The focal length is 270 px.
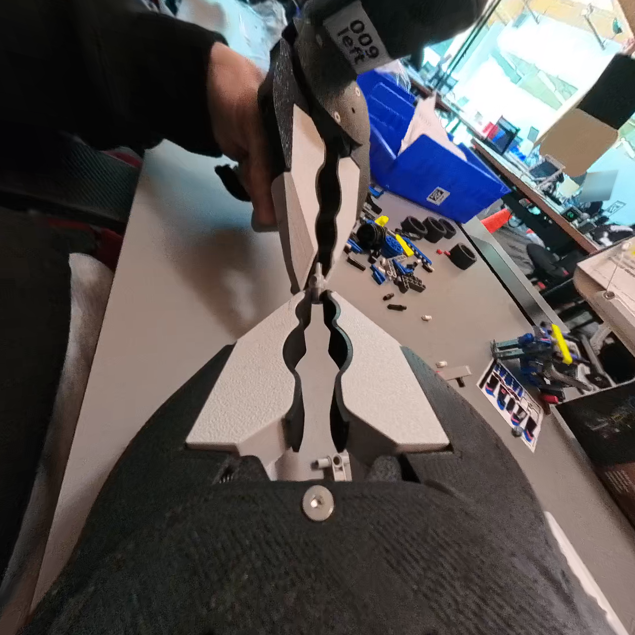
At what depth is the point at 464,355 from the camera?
0.304 metres

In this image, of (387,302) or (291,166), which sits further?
(387,302)

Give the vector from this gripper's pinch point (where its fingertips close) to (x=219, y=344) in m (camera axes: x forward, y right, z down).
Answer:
(0.018, -0.063, 0.032)

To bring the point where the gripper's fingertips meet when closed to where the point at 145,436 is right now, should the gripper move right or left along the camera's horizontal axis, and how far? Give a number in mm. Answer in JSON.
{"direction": "left", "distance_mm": 42}

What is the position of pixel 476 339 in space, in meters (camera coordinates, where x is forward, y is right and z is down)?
(0.340, 0.203, 0.028)

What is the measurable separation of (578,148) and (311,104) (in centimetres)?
211.0

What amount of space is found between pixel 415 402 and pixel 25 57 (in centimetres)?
27.1

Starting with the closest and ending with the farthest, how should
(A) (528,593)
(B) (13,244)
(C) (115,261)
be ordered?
(A) (528,593), (B) (13,244), (C) (115,261)

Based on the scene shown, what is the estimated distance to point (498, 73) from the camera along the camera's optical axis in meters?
4.305

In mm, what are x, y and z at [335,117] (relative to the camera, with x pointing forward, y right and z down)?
(164, 11, -124)

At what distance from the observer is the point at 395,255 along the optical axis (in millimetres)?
345

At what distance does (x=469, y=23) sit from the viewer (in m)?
0.133

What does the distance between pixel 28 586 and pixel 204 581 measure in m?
0.111

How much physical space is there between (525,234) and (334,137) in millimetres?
5693

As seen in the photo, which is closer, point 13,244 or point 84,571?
point 84,571

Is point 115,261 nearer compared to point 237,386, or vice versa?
point 237,386

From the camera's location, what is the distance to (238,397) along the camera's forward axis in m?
0.075

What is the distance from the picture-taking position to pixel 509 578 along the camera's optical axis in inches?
1.62

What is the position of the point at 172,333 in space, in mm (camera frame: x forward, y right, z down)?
(160, -87, 10)

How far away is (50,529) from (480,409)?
1.007ft

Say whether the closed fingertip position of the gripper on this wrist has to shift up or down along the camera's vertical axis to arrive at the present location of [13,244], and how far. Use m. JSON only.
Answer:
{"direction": "up", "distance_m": 0.028}

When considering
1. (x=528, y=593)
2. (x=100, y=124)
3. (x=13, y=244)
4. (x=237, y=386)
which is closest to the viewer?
(x=528, y=593)

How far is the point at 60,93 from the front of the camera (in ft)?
0.559

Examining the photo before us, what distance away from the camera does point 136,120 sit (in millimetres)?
184

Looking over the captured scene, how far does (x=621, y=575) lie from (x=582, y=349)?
20.0 cm

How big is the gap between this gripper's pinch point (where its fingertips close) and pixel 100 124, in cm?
19.7

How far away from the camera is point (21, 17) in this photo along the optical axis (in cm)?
14.4
